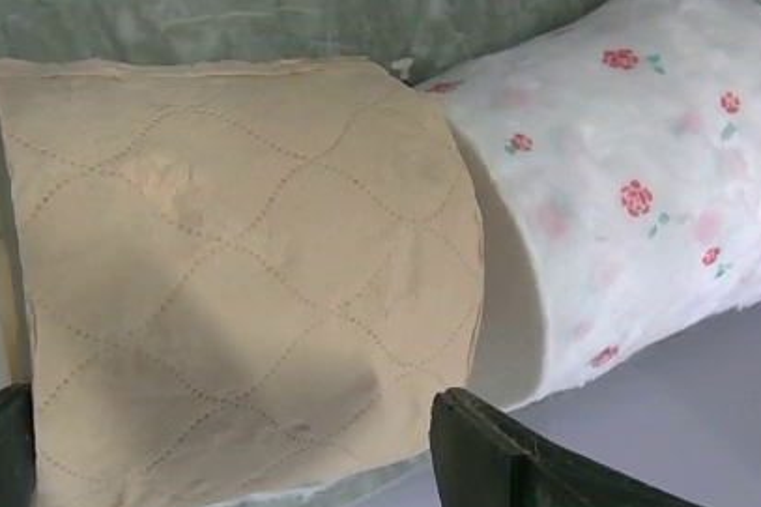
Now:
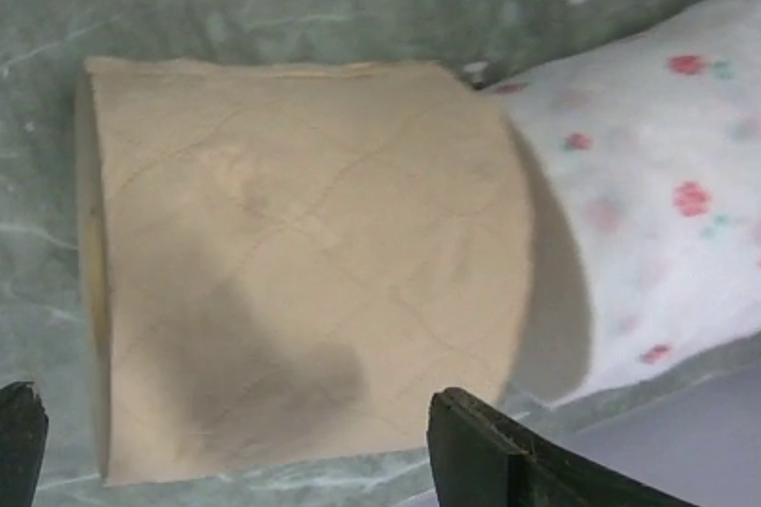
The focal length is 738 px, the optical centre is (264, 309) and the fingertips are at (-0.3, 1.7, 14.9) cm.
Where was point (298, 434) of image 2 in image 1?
[246, 471]
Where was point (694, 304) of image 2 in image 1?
[641, 304]
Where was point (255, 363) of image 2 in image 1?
[199, 398]
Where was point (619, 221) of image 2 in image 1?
[568, 224]
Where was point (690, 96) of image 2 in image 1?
[628, 91]
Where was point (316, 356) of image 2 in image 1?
[266, 386]
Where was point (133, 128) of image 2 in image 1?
[44, 138]
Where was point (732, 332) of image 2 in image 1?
[674, 328]
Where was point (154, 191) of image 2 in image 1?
[74, 210]
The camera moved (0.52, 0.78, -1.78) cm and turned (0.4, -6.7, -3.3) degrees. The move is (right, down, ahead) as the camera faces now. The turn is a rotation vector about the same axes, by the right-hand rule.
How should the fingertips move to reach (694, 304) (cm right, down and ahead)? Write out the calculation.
Same point in image 1: (641, 304)
Lens distortion: small
Corrected for the turn = (641, 304) rotated by (-0.4, 6.7, 3.3) degrees = (757, 335)
Disparity in x = 757 − 694 = 63 px
Pixels from centre = 757 − 264 = 493 px
Depth = (focal length × move right − pixels from centre × move ahead) / disparity = (738 × 0.52 − 493 × (-1.78)) / 63 = (383.76 − (-877.54)) / 63 = 1261.3 / 63 = 20.0 cm
Right of the camera ≈ 11.8 cm
Down from the camera ≈ -0.1 cm
Offset = (right, down, depth) − fingertips = (11.8, -0.1, 20.0) − (-0.3, 1.7, 14.9) = (12.1, -1.8, 5.1) cm
If I closed now, would that point be between the fingertips? no
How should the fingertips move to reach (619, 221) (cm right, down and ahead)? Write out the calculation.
Same point in image 1: (568, 224)
Lens distortion: small
Corrected for the turn = (568, 224) rotated by (-0.4, 6.7, 3.3) degrees = (679, 246)
Disparity in x = 679 − 619 = 60 px
Pixels from centre = 679 − 264 = 415 px
Depth = (focal length × move right − pixels from centre × move ahead) / disparity = (738 × 0.52 − 415 × (-1.78)) / 60 = (383.76 − (-738.7)) / 60 = 1122.46 / 60 = 18.7 cm
Right of the camera = (x − centre x) × depth / focal length = (619 − 264) × 18.7 / 738 = 9.0 cm
Down from the camera = (y − centre y) × depth / focal length = (221 − 309) × 18.7 / 738 = -2.2 cm
Offset = (right, down, depth) − fingertips = (9.0, -2.2, 18.7) − (-0.3, 1.7, 14.9) = (9.3, -3.9, 3.8) cm
If I closed now, would that point be between the fingertips? no
